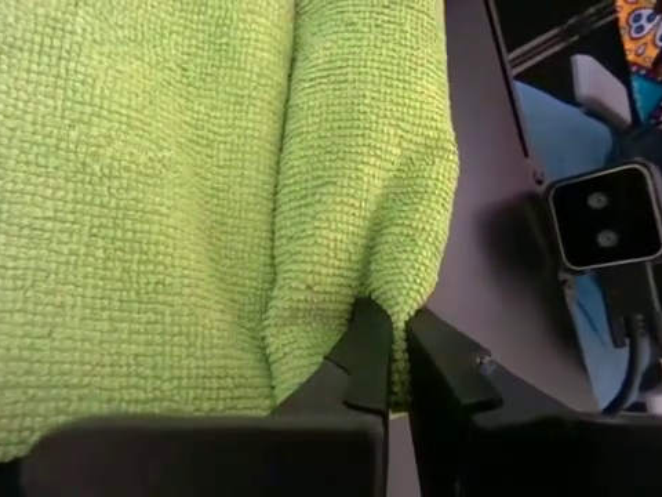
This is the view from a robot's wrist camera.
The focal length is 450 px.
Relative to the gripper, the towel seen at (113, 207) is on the left.
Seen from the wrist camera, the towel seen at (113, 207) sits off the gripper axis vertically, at 1.3in up.
